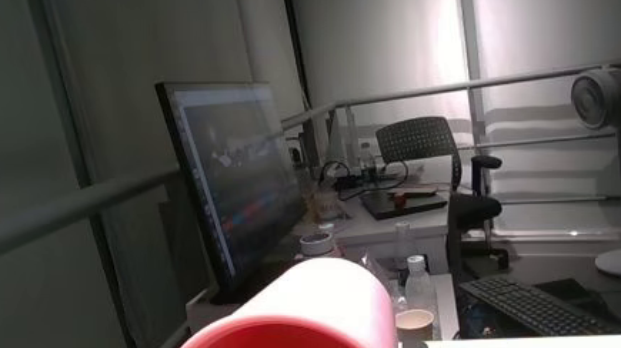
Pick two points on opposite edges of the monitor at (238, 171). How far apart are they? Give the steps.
Real size: about 36.3 cm
Edge pixels: (210, 83), (265, 256)
Size in pixels = sqrt((265 - 210)^2 + (256 - 83)^2) = 182 px
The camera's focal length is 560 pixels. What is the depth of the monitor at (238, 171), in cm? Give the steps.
Depth = focal length * real size / size in pixels = 560 * 36.3 / 182 = 111.7 cm
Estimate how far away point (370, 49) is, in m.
2.975
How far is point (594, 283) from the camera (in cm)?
259.0
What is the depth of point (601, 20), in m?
2.651
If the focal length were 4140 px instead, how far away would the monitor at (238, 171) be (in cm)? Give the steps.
Depth = focal length * real size / size in pixels = 4140 * 36.3 / 182 = 825.7 cm
